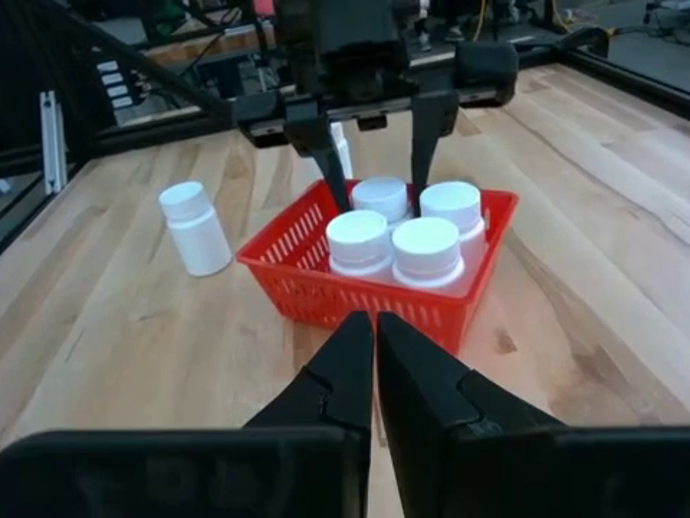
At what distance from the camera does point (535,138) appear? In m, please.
0.495 meters

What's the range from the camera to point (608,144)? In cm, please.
45.7 centimeters

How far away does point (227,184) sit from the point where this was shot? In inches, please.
21.1 inches

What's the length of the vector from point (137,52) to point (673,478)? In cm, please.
77.3 centimeters

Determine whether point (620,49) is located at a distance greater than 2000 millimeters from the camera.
yes

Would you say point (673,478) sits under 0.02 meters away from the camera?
no

